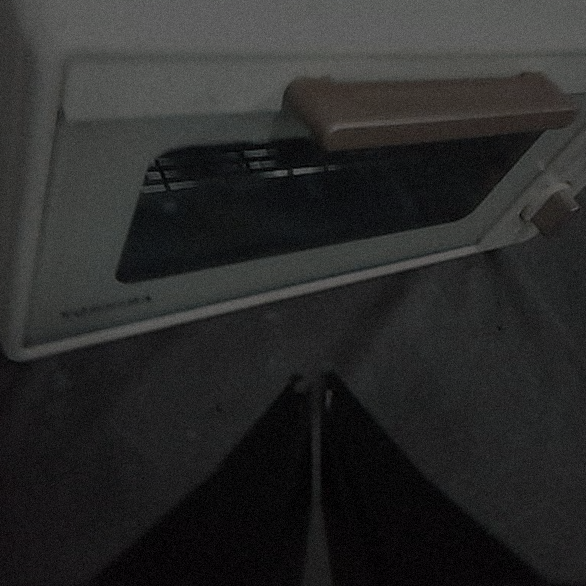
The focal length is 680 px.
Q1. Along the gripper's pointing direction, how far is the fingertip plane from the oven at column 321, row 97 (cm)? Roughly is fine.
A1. 11

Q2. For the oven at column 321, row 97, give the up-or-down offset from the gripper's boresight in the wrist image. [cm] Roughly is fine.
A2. 3 up

